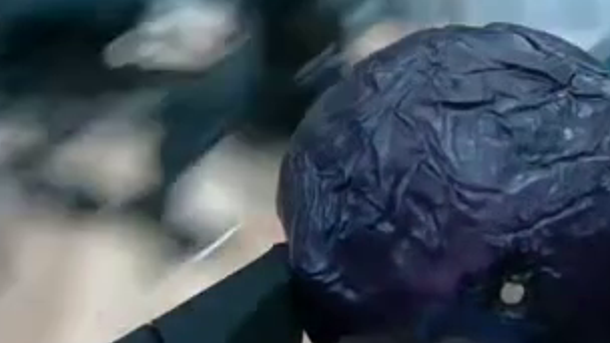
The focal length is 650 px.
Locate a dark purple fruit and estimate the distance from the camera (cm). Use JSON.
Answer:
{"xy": [482, 223], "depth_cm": 8.1}

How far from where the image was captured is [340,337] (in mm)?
92

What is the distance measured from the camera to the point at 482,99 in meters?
0.086

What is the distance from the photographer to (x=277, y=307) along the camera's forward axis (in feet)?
0.297

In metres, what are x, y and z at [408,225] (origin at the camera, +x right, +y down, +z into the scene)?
(0.013, 0.007, 0.084)

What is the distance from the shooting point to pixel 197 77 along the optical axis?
33.7cm

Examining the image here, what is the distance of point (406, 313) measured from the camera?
0.084 m

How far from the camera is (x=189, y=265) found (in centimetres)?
47.1

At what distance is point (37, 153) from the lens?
21.46 inches

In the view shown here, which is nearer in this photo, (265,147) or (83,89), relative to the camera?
(83,89)

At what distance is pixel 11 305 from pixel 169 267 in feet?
0.316

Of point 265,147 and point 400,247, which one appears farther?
point 265,147

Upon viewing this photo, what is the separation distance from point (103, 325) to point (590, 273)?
401 mm

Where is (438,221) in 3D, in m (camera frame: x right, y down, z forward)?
(0.017, 0.006, 0.082)

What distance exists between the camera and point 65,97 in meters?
0.318

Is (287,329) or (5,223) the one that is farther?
(5,223)

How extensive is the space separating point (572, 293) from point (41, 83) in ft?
0.912
